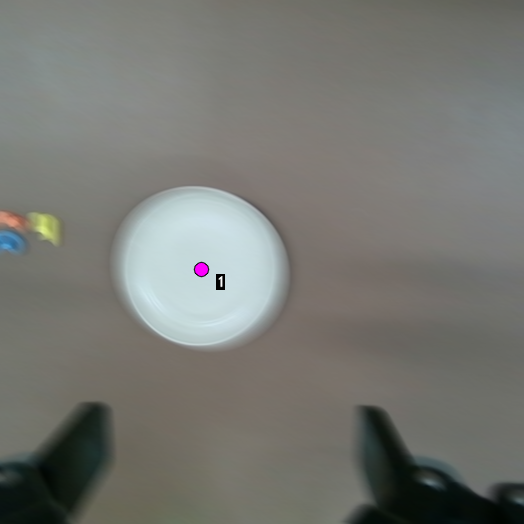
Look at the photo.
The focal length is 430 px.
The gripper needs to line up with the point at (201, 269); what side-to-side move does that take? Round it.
7 centimeters to the left
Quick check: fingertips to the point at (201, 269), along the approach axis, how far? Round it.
38 centimeters
